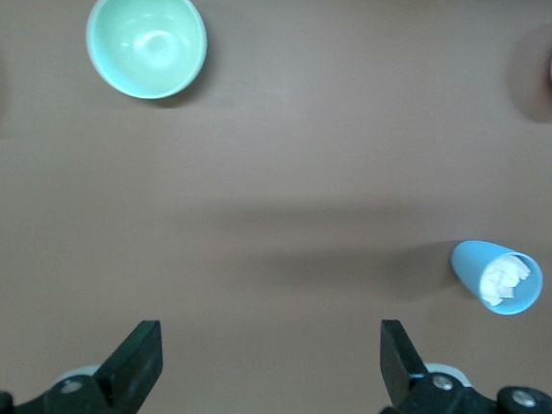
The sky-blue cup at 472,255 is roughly 77 millimetres across.
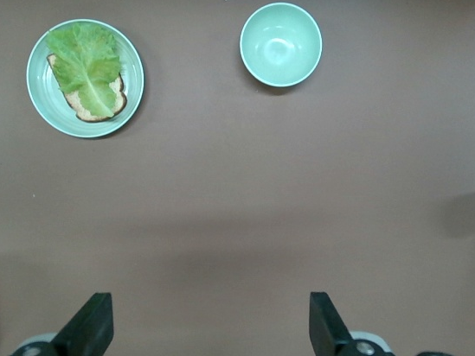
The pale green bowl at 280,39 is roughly 135 millimetres across.
